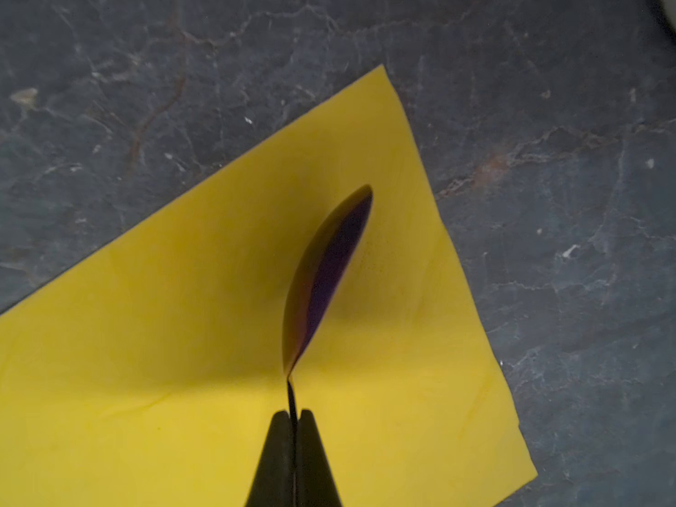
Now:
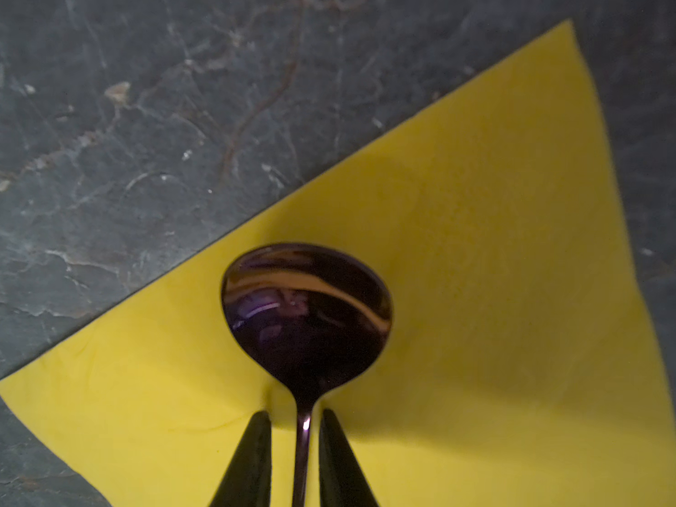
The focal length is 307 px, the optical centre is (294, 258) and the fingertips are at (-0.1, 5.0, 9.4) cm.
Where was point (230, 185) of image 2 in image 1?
[138, 171]
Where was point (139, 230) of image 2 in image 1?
[46, 222]
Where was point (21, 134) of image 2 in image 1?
out of view
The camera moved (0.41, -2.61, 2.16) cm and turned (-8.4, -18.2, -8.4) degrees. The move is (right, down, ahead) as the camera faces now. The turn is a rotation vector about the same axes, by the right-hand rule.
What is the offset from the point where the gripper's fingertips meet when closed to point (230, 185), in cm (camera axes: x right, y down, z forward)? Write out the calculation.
Same point in image 1: (138, 171)
Lens distortion: small
Corrected for the turn = (138, 171) rotated by (8.4, 18.2, 8.4) degrees = (258, 116)
Parallax in y = 116 - 185 = -69 px
Pixels from centre = 116 - 258 = -142 px
Depth = (focal length × move down - pixels from centre × move ahead) / parallax = (307 × (-2.61) - (-142) × 2.16) / (-69) = (-801.27 - (-306.72)) / (-69) = -494.55 / (-69) = 7.2 cm
Right of the camera = (x - centre x) × depth / focal length = (230 - 294) × 7.2 / 307 = -1.5 cm
Down from the camera = (y - centre y) × depth / focal length = (185 - 258) × 7.2 / 307 = -1.7 cm
Offset = (right, down, depth) - fingertips = (-1.5, -1.7, 7.2) - (-0.1, 5.0, 9.4) = (-1.4, -6.7, -2.2) cm
Would closing now pinch that exact spot? no
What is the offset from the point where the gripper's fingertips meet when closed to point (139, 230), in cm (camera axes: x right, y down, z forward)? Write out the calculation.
Same point in image 1: (46, 222)
Lens distortion: small
Corrected for the turn = (46, 222) rotated by (8.4, 18.2, 8.4) degrees = (182, 160)
Parallax in y = 160 - 230 = -70 px
Pixels from centre = 160 - 258 = -98 px
Depth = (focal length × move down - pixels from centre × move ahead) / parallax = (307 × (-2.61) - (-98) × 2.16) / (-70) = (-801.27 - (-211.68)) / (-70) = -589.59 / (-70) = 8.4 cm
Right of the camera = (x - centre x) × depth / focal length = (139 - 294) × 8.4 / 307 = -4.2 cm
Down from the camera = (y - centre y) × depth / focal length = (230 - 258) × 8.4 / 307 = -0.8 cm
Offset = (right, down, depth) - fingertips = (-4.2, -0.8, 8.4) - (-0.1, 5.0, 9.4) = (-4.1, -5.8, -1.0) cm
Would closing now pinch that exact spot? no
